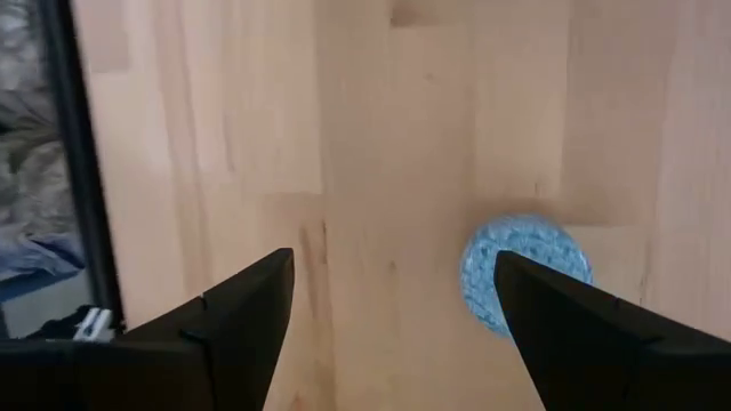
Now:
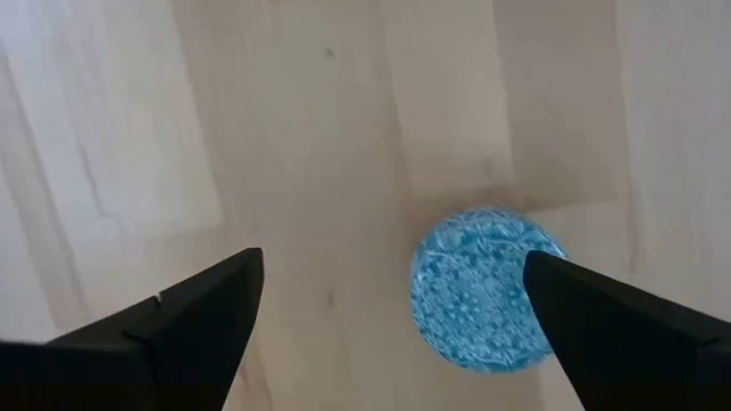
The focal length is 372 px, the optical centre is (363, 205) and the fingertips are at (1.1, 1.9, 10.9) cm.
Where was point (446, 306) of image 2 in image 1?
[488, 282]
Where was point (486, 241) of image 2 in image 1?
[527, 239]
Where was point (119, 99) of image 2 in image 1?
[262, 86]
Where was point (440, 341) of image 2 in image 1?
[478, 307]
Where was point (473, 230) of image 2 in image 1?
[518, 229]
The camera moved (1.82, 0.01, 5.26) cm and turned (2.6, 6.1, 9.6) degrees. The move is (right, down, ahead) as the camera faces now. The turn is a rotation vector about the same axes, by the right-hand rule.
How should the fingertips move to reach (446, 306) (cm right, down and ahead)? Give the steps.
Same point in image 1: (488, 282)
Lens distortion: small
Corrected for the turn = (488, 282) rotated by (-2.6, -6.1, -9.6) degrees = (458, 279)
Parallax in y = 279 - 306 = -27 px
Pixels from centre = 279 - 205 = 74 px
Depth = (focal length · move down - pixels from centre · move ahead) / parallax = (372 · 0.01 - 74 · 5.26) / (-27) = (3.72 - 389.24) / (-27) = -385.52 / (-27) = 14.3 cm
Right of the camera = (x - centre x) · depth / focal length = (446 - 363) · 14.3 / 372 = 3.2 cm
Down from the camera = (y - centre y) · depth / focal length = (306 - 205) · 14.3 / 372 = 3.9 cm
From the fingertips = (right, down, depth) - fingertips = (3.2, 3.9, 14.3) - (1.1, 1.9, 10.9) = (2.1, 2.0, 3.4) cm
Between the fingers? no
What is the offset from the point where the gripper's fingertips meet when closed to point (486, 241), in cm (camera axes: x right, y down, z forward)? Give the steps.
Same point in image 1: (527, 239)
Lens distortion: small
Corrected for the turn = (527, 239) rotated by (-2.6, -6.1, -9.6) degrees = (487, 231)
Parallax in y = 231 - 241 = -10 px
Pixels from centre = 231 - 205 = 26 px
Depth = (focal length · move down - pixels from centre · move ahead) / parallax = (372 · 0.01 - 26 · 5.26) / (-10) = (3.72 - 136.76) / (-10) = -133.04 / (-10) = 13.3 cm
Right of the camera = (x - centre x) · depth / focal length = (486 - 363) · 13.3 / 372 = 4.4 cm
Down from the camera = (y - centre y) · depth / focal length = (241 - 205) · 13.3 / 372 = 1.3 cm
From the fingertips = (right, down, depth) - fingertips = (4.4, 1.3, 13.3) - (1.1, 1.9, 10.9) = (3.3, -0.6, 2.4) cm
Between the fingers? no
